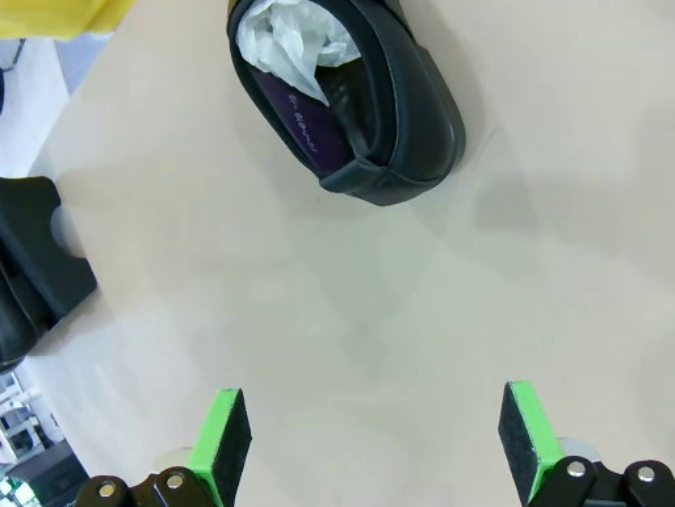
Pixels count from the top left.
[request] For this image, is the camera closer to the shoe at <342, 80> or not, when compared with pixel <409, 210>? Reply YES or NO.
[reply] YES
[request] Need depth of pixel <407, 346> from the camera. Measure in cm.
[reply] 33.0 cm
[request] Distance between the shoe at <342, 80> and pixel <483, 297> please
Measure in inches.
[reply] 6.2 in
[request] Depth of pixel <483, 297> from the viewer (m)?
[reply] 0.290 m
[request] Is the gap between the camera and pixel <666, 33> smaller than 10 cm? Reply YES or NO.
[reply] NO
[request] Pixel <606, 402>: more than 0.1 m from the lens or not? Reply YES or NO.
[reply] YES
